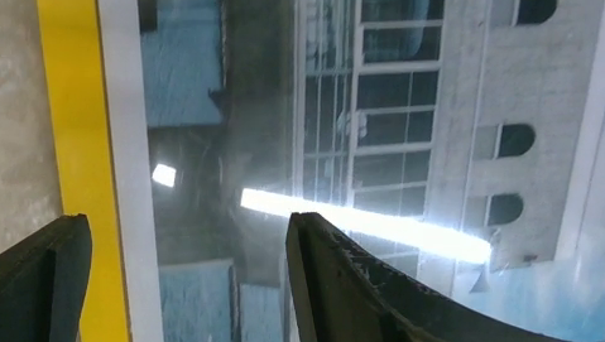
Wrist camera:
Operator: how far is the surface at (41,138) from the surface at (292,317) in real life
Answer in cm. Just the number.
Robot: 14.4
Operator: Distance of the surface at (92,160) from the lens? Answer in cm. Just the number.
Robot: 20.2
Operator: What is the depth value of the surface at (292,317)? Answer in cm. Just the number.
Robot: 26.9
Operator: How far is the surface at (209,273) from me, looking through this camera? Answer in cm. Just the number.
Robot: 24.5
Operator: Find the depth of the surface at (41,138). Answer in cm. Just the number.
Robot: 20.7
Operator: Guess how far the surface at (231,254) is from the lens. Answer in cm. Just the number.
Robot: 24.5
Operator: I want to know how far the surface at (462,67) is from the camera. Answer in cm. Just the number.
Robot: 24.3
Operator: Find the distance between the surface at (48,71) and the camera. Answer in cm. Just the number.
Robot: 18.3
